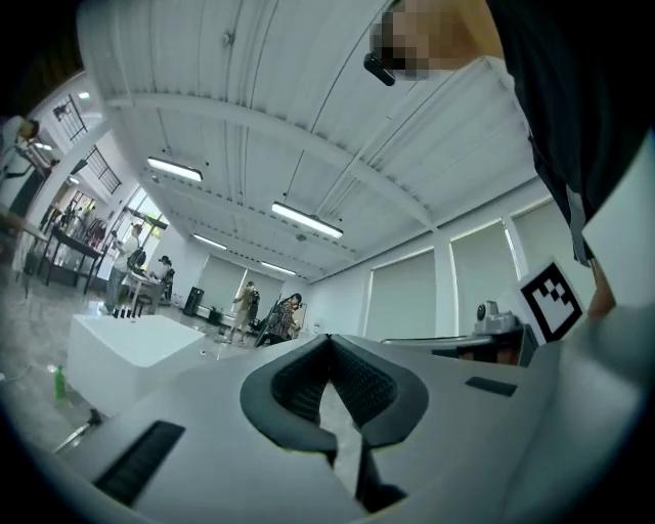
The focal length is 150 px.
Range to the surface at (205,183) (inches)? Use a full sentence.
The surface at (205,183) sits 92.5 in from the camera.

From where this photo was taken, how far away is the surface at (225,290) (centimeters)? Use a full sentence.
The surface at (225,290) is at a depth of 480.4 cm.

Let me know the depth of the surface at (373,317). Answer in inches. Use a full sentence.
The surface at (373,317) is at a depth of 117.6 in.

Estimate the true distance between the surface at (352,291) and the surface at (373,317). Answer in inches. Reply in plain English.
Straight-line distance, the surface at (352,291) to the surface at (373,317): 36.7 in.

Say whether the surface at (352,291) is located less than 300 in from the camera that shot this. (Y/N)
Y

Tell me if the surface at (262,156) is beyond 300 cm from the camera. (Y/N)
N

